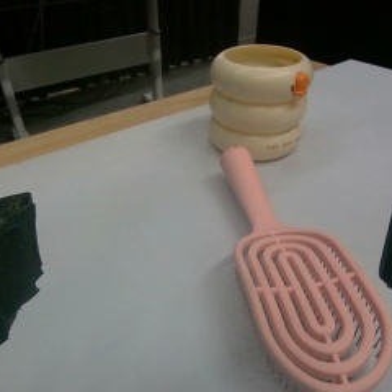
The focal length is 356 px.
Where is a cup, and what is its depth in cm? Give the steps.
Location: (260, 100)
Edge pixels: (209, 100), (306, 105)
Size in the image = sqrt((306 - 209)**2 + (105 - 100)**2) = 97 px
True size ~ 9.7 cm
Depth = focal length * true size / size in the image = 356 * 9.7 / 97 = 35.6 cm
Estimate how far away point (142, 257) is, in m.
0.278
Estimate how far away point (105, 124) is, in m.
0.504
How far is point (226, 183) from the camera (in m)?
0.353
